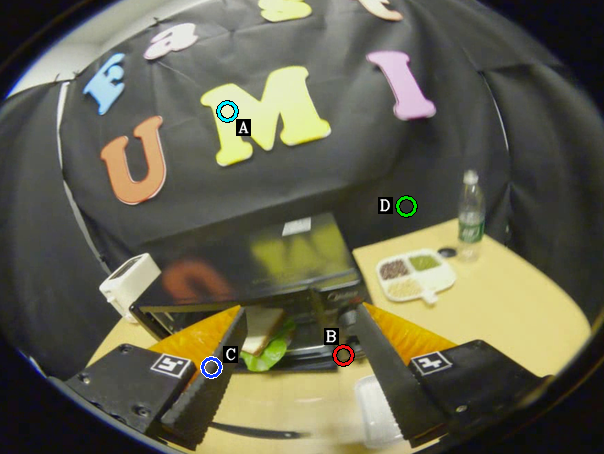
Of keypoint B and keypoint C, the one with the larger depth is keypoint B.
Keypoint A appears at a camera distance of 54.3 cm.
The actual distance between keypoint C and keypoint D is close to 68.8 cm.
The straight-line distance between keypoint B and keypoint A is 72.5 cm.
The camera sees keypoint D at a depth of 63.6 cm.
